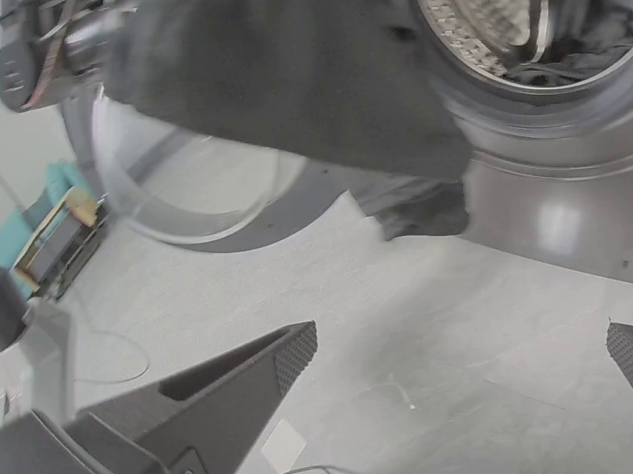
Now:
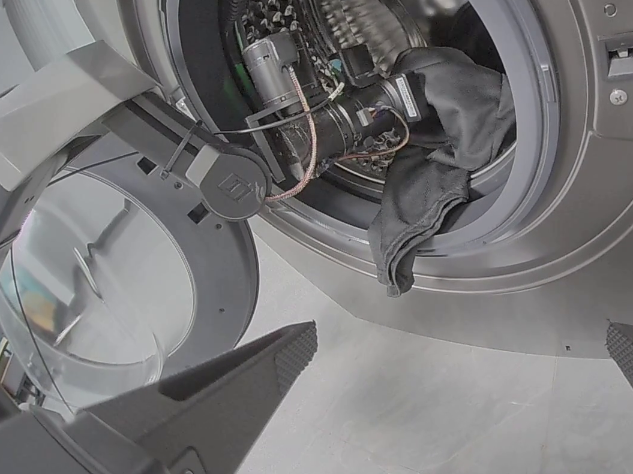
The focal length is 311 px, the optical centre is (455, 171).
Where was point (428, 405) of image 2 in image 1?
[478, 310]
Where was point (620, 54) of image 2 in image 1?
out of view
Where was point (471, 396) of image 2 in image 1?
[522, 307]
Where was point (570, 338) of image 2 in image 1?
[631, 251]
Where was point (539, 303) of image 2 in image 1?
[619, 201]
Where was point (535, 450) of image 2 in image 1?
[575, 363]
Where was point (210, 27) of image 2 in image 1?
out of view
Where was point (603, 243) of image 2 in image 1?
out of view
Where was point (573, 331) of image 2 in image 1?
out of view
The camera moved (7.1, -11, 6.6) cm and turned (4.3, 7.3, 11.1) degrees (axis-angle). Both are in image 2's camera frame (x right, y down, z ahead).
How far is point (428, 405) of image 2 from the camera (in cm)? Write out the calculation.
Match in image 1: (478, 310)
Lens distortion: too large to triangulate
Depth ≈ 43.5 cm
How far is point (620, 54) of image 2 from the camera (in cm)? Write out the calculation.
Match in image 1: out of view, so can't triangulate
Depth ≈ 12.4 cm
